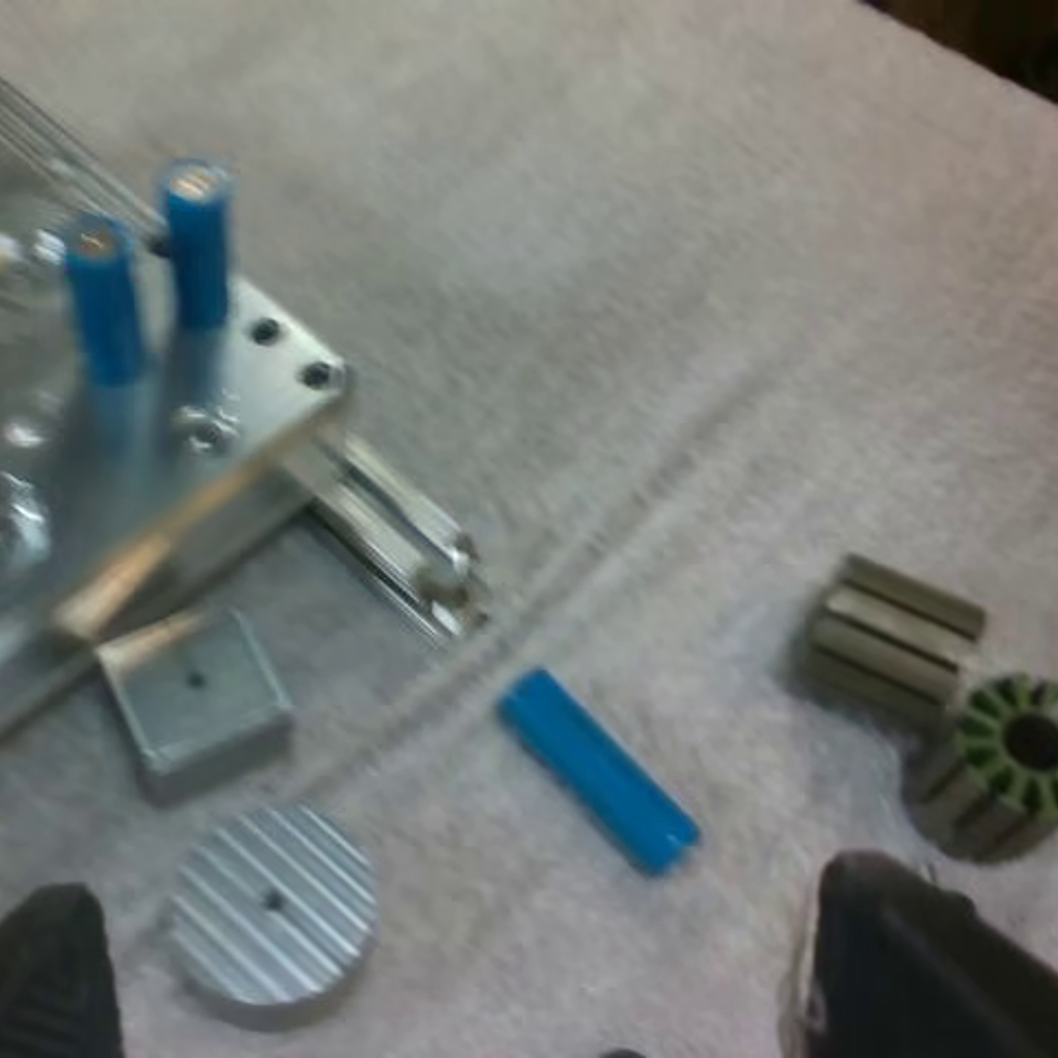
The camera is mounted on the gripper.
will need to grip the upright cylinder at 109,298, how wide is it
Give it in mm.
Looks like 16 millimetres.
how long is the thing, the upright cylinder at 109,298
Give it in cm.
I make the upright cylinder at 109,298 about 5 centimetres.
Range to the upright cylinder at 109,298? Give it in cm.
The camera is 35 centimetres from the upright cylinder at 109,298.
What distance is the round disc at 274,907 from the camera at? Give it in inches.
The round disc at 274,907 sits about 13 inches away.
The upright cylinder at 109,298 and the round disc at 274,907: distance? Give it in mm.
That's roughly 158 millimetres.
